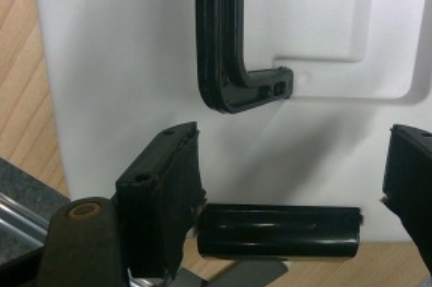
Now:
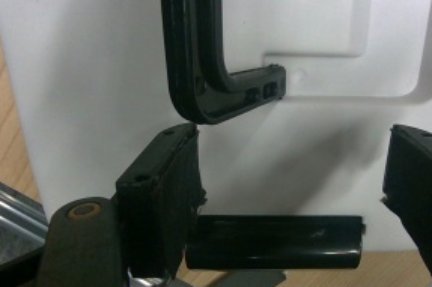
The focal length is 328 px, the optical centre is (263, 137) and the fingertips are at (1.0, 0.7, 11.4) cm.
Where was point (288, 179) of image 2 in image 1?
[292, 171]
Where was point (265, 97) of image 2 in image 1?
[275, 94]
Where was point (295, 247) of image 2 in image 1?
[298, 235]
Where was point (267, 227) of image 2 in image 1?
[272, 216]
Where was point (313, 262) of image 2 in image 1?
[315, 249]
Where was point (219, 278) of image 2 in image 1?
[225, 269]
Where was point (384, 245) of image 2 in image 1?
[381, 236]
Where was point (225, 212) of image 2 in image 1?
[232, 201]
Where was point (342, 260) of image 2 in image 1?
[341, 249]
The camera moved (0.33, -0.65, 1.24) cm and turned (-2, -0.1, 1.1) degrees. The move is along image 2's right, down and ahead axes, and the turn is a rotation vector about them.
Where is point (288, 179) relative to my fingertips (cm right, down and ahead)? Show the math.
In image 1: (292, 171)
Lens distortion: small
Without the rotation = (292, 171) rotated by (2, 0.1, -1.1) degrees = (293, 159)
Shift in y = 159 − 179 = -20 px
Pixels from centre = 159 − 137 = 22 px
Depth = (focal length × move down − pixels from centre × move ahead) ÷ shift = (328 × (-0.65) − 22 × 1.24) ÷ (-20) = (-213.2 − 27.28) ÷ (-20) = -240.48 ÷ (-20) = 12.0 cm
Right of the camera = (x − centre x) × depth ÷ focal length = (288 − 263) × 12.0 ÷ 328 = 0.9 cm
Down from the camera = (y − centre y) × depth ÷ focal length = (179 − 137) × 12.0 ÷ 328 = 1.5 cm
Offset = (right, down, depth) − fingertips = (0.9, 1.5, 12.0) − (1.0, 0.7, 11.4) = (-0.1, 0.8, 0.6) cm
Between the fingers? yes
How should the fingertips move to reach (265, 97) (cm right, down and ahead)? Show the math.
In image 1: (275, 94)
Lens distortion: small
Without the rotation = (275, 94) rotated by (2, 0.1, -1.1) degrees = (275, 82)
Shift in y = 82 − 97 = -15 px
Pixels from centre = 82 − 137 = -55 px
Depth = (focal length × move down − pixels from centre × move ahead) ÷ shift = (328 × (-0.65) − (-55) × 1.24) ÷ (-15) = (-213.2 − (-68.2)) ÷ (-15) = -145 ÷ (-15) = 9.7 cm
Right of the camera = (x − centre x) × depth ÷ focal length = (265 − 263) × 9.7 ÷ 328 = 0.1 cm
Down from the camera = (y − centre y) × depth ÷ focal length = (97 − 137) × 9.7 ÷ 328 = -1.2 cm
Offset = (right, down, depth) − fingertips = (0.1, -1.2, 9.7) − (1.0, 0.7, 11.4) = (-0.9, -1.9, -1.7) cm
Between the fingers? no
